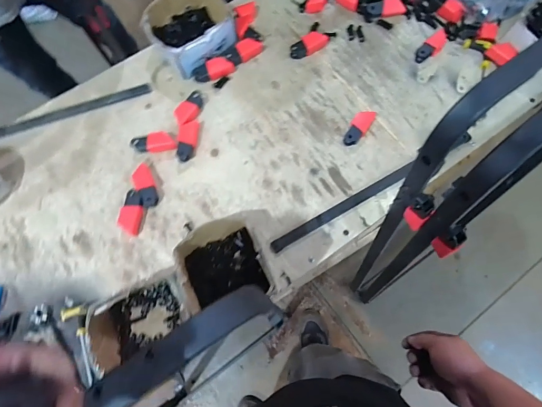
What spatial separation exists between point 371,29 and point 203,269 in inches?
27.51

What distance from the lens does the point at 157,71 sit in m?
0.81

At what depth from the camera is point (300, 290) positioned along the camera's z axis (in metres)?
1.42

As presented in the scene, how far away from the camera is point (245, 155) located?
732 mm

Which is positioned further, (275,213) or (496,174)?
(275,213)

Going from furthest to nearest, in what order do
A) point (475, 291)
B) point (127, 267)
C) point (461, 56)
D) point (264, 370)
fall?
point (475, 291) → point (264, 370) → point (461, 56) → point (127, 267)

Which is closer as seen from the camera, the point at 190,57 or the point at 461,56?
the point at 190,57

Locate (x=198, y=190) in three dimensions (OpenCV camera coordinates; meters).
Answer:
(-0.147, -0.027, 0.707)

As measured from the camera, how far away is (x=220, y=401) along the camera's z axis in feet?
4.26

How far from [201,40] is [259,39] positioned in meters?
0.16

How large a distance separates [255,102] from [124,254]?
42.3 cm

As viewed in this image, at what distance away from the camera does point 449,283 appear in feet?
5.03

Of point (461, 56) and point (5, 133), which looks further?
point (461, 56)

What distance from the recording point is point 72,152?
74.2 centimetres

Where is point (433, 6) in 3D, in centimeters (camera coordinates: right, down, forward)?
(41.6, -50.3, 88.2)

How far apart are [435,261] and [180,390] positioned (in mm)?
1136

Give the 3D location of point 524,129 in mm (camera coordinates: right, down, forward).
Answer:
(287, -83, 390)

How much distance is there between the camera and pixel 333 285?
1.44m

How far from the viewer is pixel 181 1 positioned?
810mm

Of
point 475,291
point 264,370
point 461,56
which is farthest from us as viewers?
point 475,291

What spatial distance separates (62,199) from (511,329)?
1.80m

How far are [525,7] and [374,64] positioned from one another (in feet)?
1.19

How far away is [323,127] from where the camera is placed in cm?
74.8
